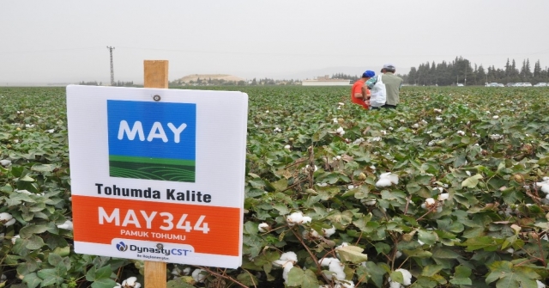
How far back from the lens is the spot at <275, 213>? Tell me briefly.
Answer: 2.4 m.
How far back from the lens is the white sign board located at <158, 173>? Tell me briefly.
Answer: 1.9 m.
How far back from the lens is the spot at <26, 208>? Tell me briefly.
Answer: 2.3 m.
